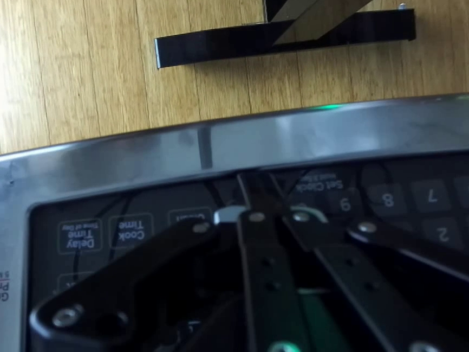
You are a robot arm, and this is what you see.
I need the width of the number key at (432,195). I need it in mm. 14
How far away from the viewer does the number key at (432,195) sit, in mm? 175
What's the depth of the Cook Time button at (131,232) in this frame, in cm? 17.4
